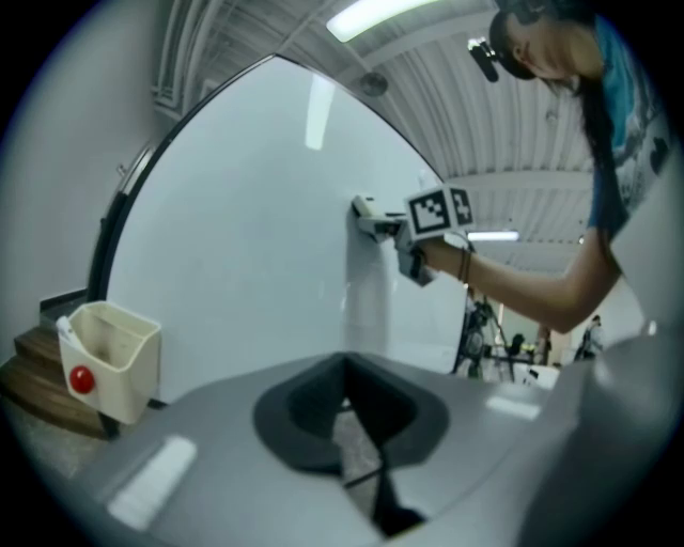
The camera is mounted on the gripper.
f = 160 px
From where the picture was taken, the board at (245, 235) is about 23 centimeters away.
Going straight from the eraser at (368, 212) to the board at (245, 235) covers 23 centimeters.
The camera's distance to the eraser at (368, 212) comes out to 31 centimeters.
